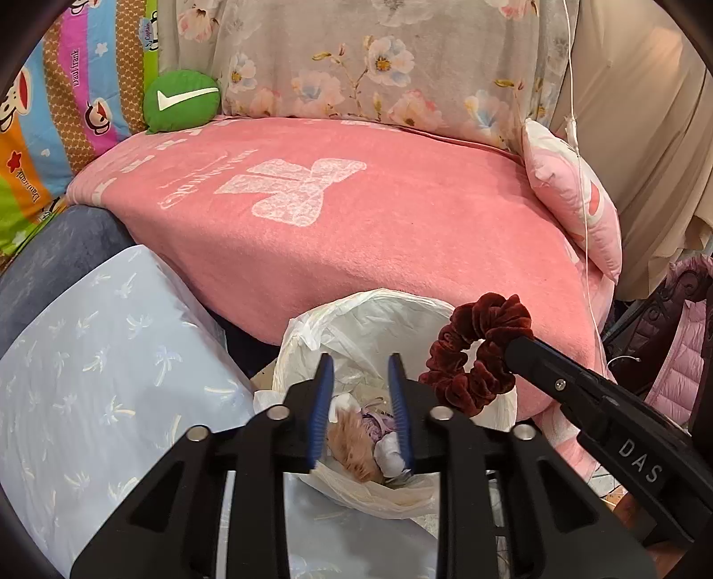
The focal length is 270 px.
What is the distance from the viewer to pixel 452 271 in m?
0.34

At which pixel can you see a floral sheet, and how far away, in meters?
[357,58], 0.630 meters

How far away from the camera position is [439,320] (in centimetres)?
33.6

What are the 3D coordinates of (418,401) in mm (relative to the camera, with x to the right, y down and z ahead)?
(19, 37, 85)

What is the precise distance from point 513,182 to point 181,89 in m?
1.25

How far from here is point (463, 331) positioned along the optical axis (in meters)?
0.16

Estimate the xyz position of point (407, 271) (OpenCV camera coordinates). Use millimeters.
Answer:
(56, -25, 331)

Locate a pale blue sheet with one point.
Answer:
(89, 356)

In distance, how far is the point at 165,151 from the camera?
0.58 metres

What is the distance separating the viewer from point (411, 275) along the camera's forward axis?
1.080ft

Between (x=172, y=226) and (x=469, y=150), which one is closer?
(x=172, y=226)

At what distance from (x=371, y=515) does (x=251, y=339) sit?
43.3cm

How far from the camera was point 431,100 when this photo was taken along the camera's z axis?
26.77 inches

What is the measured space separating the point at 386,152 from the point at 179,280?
1.754 ft

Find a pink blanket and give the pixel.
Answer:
(357, 232)

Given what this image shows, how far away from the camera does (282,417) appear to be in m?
0.08

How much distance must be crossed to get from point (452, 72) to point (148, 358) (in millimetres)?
954

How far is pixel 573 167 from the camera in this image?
414mm

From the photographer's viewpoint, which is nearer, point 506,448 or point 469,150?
point 506,448

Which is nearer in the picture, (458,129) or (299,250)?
(299,250)
